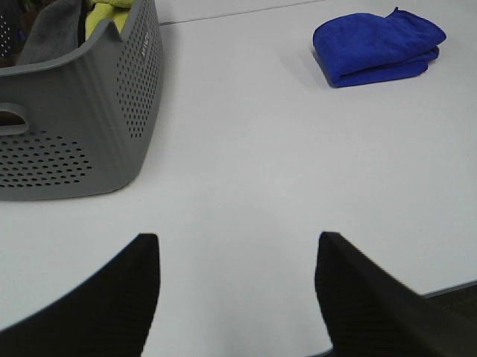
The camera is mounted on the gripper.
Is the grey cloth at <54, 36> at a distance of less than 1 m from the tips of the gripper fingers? yep
